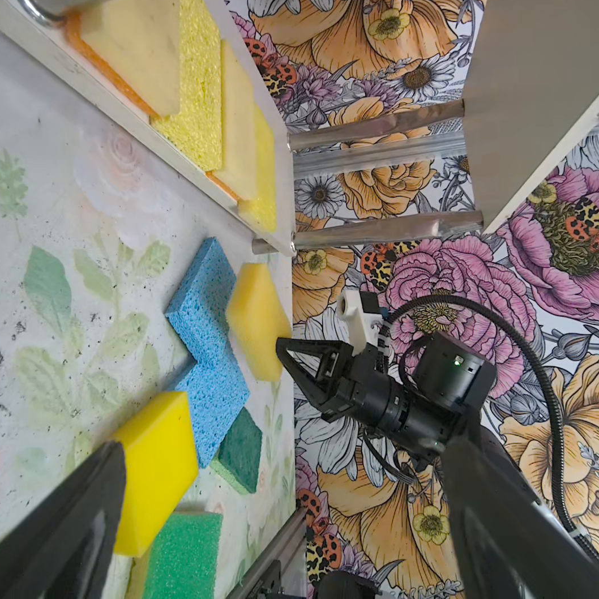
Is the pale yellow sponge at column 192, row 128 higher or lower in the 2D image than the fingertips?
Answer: Higher
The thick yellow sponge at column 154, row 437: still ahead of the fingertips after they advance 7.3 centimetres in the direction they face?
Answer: Yes
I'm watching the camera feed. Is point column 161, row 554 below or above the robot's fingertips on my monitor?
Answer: Below
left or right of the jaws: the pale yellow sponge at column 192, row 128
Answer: Left
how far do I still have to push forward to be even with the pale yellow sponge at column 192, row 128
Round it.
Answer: 0.21 metres
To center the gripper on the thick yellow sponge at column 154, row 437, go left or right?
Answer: Left
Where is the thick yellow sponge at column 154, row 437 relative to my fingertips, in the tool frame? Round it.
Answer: 0.10 metres to the left, 0.15 metres down, 0.13 metres forward
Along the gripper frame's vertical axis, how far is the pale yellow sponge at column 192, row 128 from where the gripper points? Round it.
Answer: 0.04 metres up
